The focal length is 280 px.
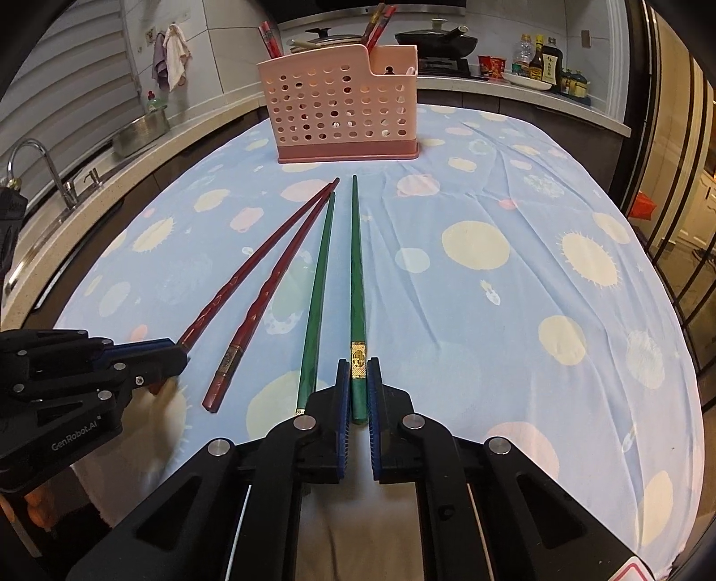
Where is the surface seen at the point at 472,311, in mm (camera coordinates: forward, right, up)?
(150, 65, -6)

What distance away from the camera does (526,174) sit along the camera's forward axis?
0.858 ft

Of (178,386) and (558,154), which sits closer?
(178,386)

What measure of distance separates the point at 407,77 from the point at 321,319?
0.267 m

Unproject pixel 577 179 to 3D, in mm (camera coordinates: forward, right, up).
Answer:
(260, 292, 162)

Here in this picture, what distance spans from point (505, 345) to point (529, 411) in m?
0.039

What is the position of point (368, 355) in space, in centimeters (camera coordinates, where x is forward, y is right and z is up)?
(14.0, 0.5, -2.8)

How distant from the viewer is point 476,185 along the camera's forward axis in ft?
0.801

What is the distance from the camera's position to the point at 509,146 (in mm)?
326

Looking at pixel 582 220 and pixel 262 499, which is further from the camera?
pixel 582 220

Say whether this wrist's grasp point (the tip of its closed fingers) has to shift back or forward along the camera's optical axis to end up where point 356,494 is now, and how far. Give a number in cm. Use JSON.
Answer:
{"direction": "back", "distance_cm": 3.4}

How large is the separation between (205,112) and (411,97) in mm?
984

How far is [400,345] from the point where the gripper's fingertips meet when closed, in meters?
0.027

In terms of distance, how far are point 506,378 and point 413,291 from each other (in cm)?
7.4

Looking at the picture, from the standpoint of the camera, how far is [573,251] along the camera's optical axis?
175 mm

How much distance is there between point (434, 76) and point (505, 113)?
0.811 feet

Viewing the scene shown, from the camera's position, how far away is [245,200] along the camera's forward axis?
0.269m

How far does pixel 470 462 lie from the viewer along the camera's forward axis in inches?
2.45

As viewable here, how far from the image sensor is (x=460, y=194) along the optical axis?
0.233 m

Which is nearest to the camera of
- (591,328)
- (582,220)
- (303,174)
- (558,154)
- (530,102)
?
(591,328)

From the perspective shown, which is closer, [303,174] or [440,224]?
[440,224]

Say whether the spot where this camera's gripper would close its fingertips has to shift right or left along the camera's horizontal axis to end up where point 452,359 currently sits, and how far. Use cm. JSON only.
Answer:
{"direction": "right", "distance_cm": 4.6}

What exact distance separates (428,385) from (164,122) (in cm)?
119.1

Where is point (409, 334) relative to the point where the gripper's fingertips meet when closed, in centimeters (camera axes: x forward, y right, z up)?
(1.6, 2.5, 1.9)

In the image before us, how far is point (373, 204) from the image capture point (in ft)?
0.757

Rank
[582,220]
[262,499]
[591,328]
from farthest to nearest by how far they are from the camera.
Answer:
[582,220]
[591,328]
[262,499]

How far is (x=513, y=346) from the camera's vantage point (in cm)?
13.2
